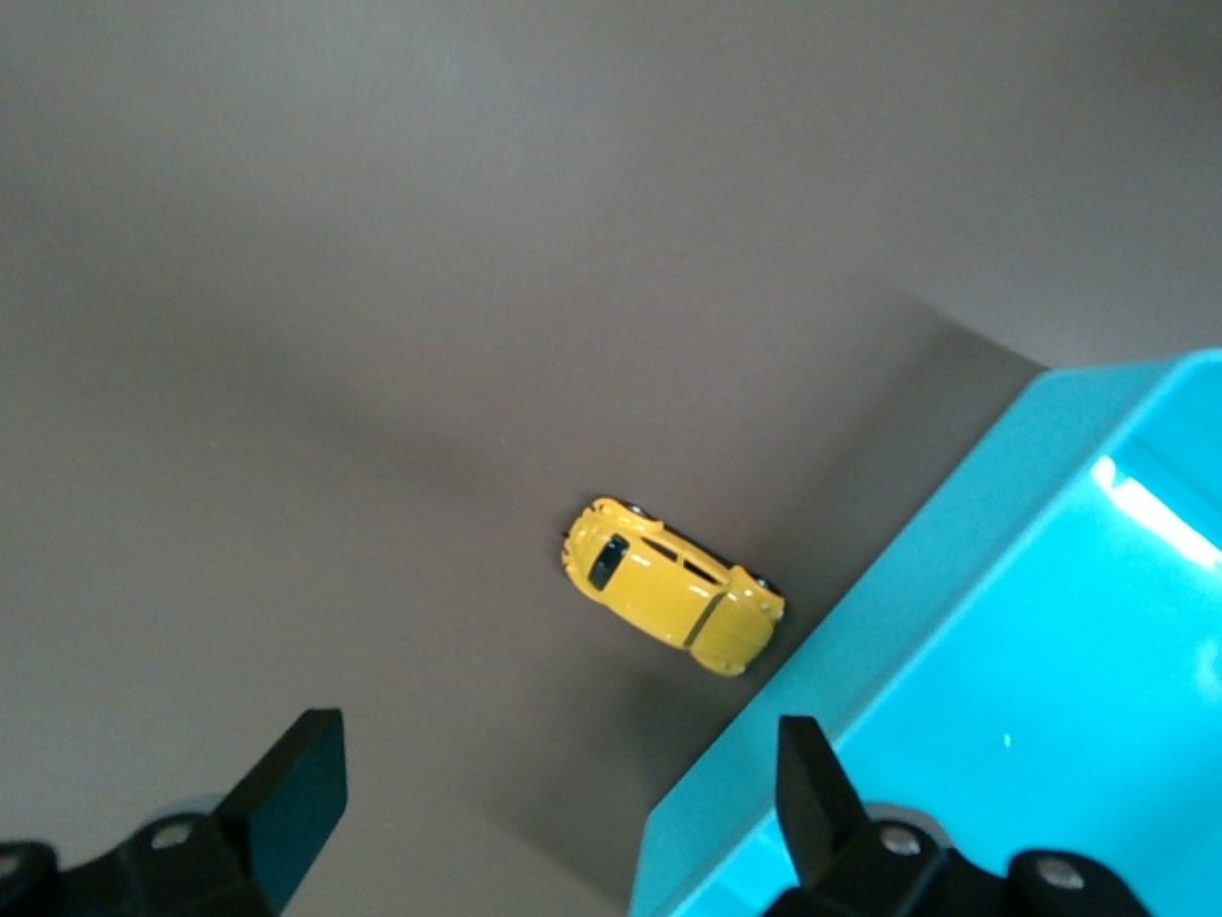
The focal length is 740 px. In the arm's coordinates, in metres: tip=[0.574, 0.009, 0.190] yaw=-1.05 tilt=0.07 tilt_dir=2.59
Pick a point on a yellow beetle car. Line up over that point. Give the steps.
Yellow beetle car: pixel (625, 558)
Where the gripper would land: (610, 542)
Error right in the image ≈ 0.007 m
Error up in the image ≈ -0.006 m
Image right, in the arm's axes = (cos(yaw), sin(yaw)) = (cos(-1.05), sin(-1.05)) = (0.498, -0.867)
Image up, in the arm's axes = (-sin(yaw), cos(yaw)) = (0.867, 0.498)
Move = error right · image right + error up · image up = 0.007 · (0.498, -0.867) + (-0.006) · (0.867, 0.498) = (-0.002, -0.009) m
Goal = tip + move = (0.574, 0.009) + (-0.002, -0.009) = (0.572, 0.000) m
Length of the move = √((-0.002)² + (-0.009)²) = 0.009 m
Lined up to begin with (within 0.02 m)? 0.009 < 0.02, so yes
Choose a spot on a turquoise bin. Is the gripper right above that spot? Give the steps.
Turquoise bin: pixel (1012, 682)
Where the gripper would land: (610, 542)
Error right in the image ≈ 0.192 m
Error up in the image ≈ -0.077 m
Image right, in the arm's axes = (cos(yaw), sin(yaw)) = (cos(-1.05), sin(-1.05)) = (0.498, -0.867)
Image up, in the arm's axes = (-sin(yaw), cos(yaw)) = (0.867, 0.498)
Move = error right · image right + error up · image up = 0.192 · (0.498, -0.867) + (-0.077) · (0.867, 0.498) = (0.029, -0.205) m
Goal = tip + move = (0.574, 0.009) + (0.029, -0.205) = (0.603, -0.196) m
Length of the move = √(0.029² + (-0.205)²) = 0.207 m
Lined up (within 0.02 m)? 0.207 ≥ 0.02, so no
